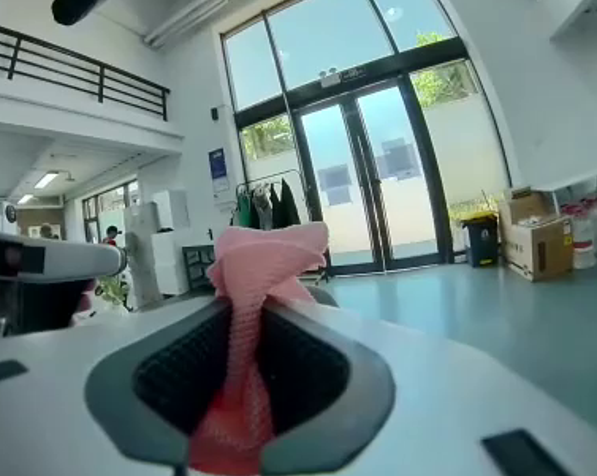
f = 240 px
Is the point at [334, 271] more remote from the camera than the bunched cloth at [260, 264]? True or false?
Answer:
true
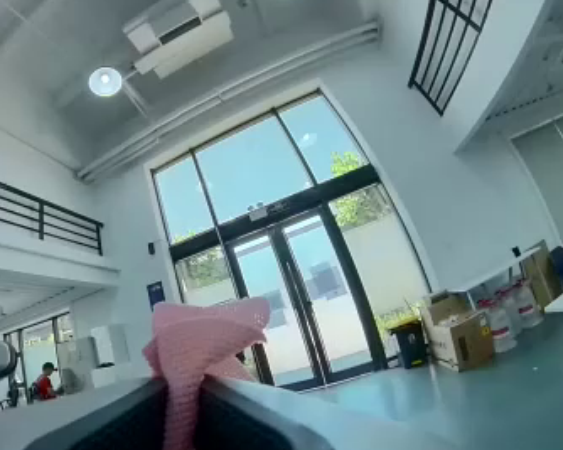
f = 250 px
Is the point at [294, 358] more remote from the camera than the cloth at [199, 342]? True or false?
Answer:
true
